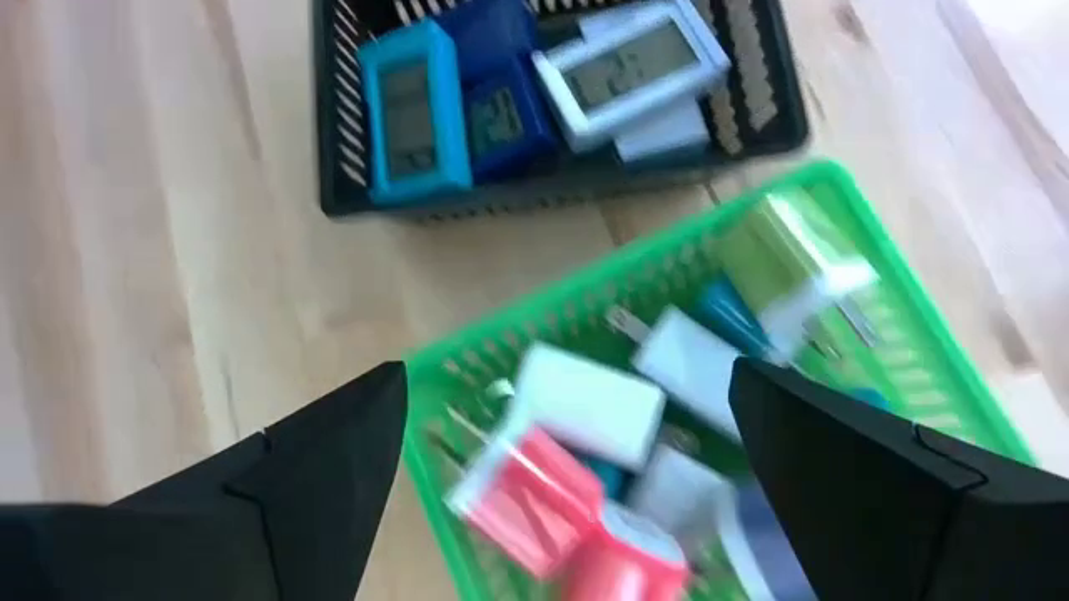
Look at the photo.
Q: Can you estimate how wide the pink charger block located at (528, 494) actually is?
A: 35 mm
Q: Give me the depth of the pink charger block located at (528, 494).
A: 143 mm
